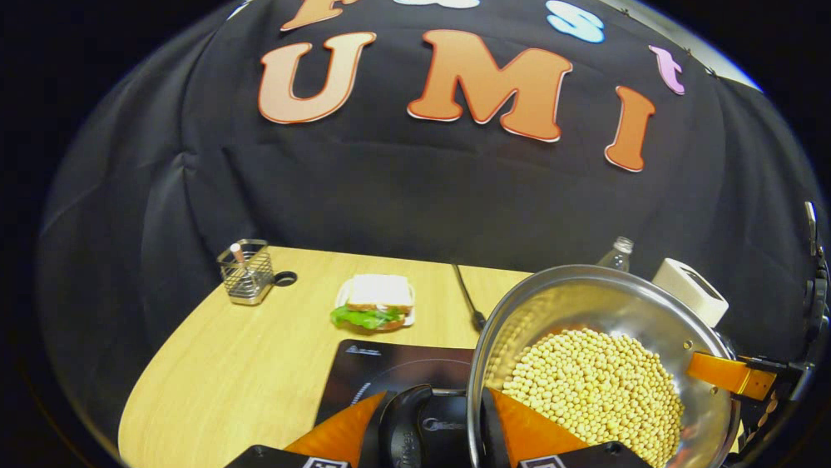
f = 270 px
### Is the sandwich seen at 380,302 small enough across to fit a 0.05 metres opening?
No.

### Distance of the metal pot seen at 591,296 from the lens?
0.209 metres.

